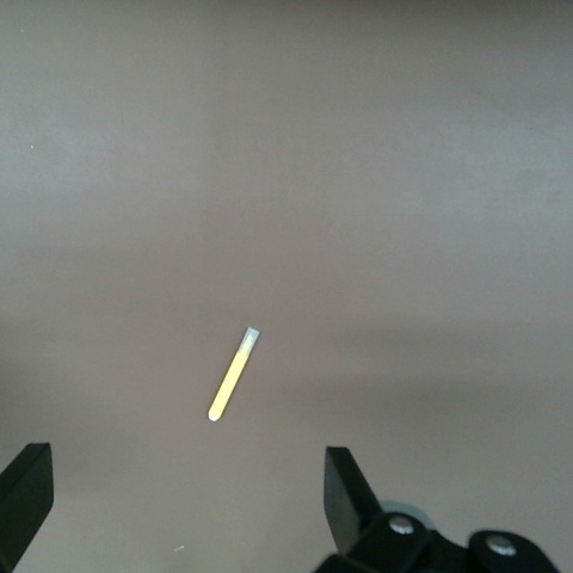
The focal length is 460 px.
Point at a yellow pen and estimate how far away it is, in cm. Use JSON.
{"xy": [234, 375], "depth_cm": 59.2}
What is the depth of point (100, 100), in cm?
54.9
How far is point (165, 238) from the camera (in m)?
0.573
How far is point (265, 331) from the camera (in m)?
0.587
